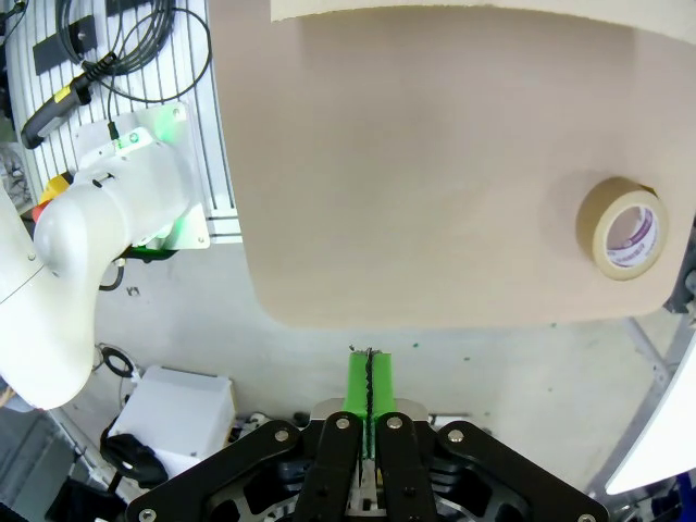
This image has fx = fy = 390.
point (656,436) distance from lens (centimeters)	62
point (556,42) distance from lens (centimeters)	32
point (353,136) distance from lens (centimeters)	39
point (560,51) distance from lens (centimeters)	32
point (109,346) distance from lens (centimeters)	185
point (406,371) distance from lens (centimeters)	171
